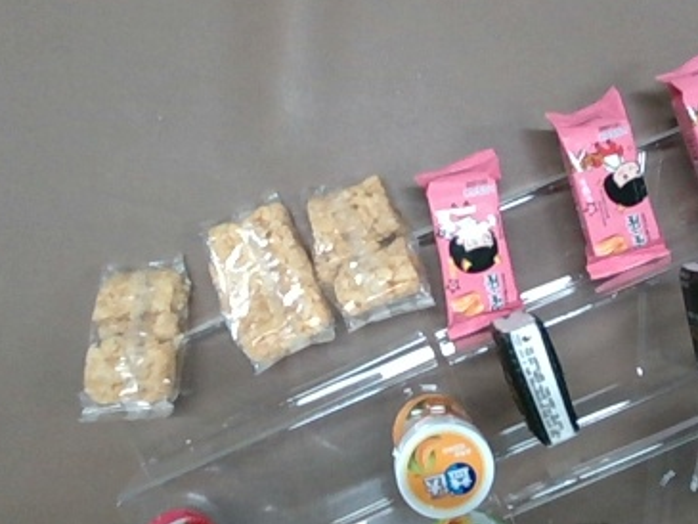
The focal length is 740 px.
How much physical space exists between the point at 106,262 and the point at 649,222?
0.401 m

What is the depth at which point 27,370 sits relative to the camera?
58.1 centimetres

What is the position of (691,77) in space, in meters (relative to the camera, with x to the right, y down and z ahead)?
(0.240, -0.130, 0.500)

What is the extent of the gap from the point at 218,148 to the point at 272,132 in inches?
1.66

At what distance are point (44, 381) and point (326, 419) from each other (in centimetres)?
21.6

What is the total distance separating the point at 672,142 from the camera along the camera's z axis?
0.560 metres

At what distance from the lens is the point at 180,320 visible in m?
0.552

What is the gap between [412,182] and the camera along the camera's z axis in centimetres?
56.8

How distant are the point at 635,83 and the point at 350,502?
39.6 cm

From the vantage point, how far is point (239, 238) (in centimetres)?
54.8

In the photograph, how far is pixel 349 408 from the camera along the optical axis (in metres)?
0.571

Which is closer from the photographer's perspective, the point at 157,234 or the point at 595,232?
the point at 595,232

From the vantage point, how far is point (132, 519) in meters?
0.578

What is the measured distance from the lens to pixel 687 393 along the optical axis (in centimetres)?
56.2

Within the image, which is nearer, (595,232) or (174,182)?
(595,232)

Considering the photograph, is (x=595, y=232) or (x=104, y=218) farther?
(x=104, y=218)

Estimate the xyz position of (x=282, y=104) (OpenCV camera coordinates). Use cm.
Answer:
(-5.0, -12.0, 57.2)

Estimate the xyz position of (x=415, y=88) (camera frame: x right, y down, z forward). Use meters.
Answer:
(0.052, -0.133, 0.568)

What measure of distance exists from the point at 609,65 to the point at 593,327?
0.673 ft

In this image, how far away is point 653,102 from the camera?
56.1cm

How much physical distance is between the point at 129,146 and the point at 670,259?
1.343ft
